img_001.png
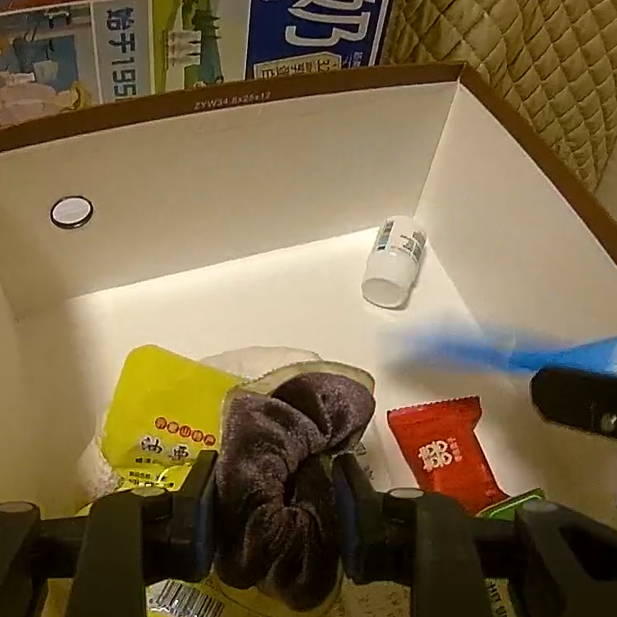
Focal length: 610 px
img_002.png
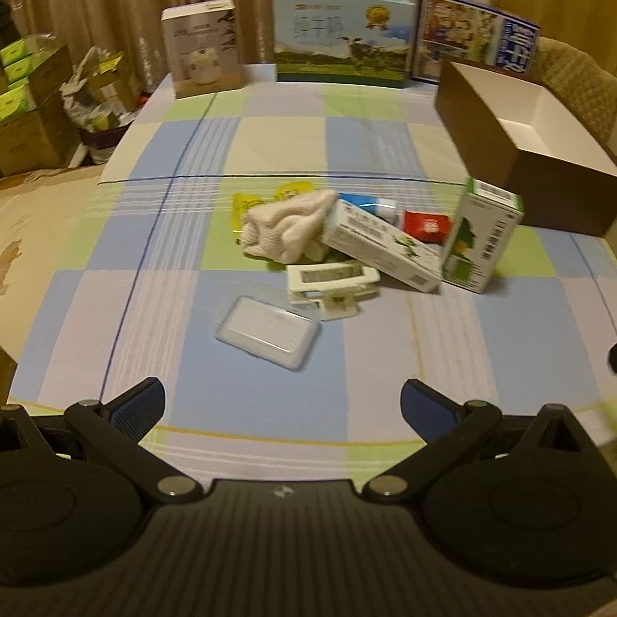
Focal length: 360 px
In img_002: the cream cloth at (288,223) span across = 0.06 metres
